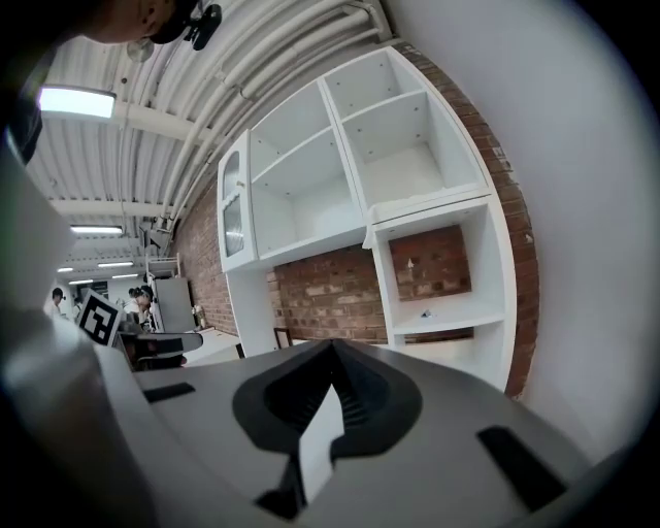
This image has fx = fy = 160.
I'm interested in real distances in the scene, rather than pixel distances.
So how far is pixel 270,231 from pixel 192,304? Tell me briefly.
Straight-line distance, pixel 270,231 to pixel 192,304: 262.0 cm.
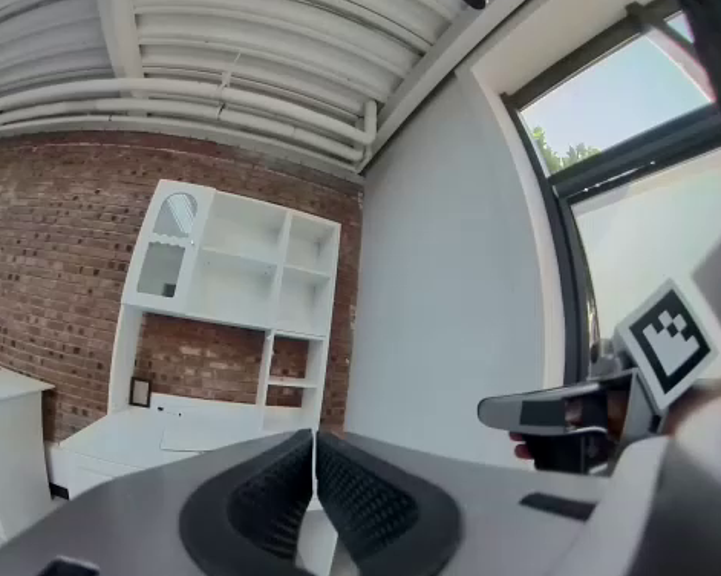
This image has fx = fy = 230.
So how far is pixel 144,267 from pixel 231,376? Tell me briefly.
Straight-line distance, pixel 144,267 to pixel 231,376: 74.9 cm.
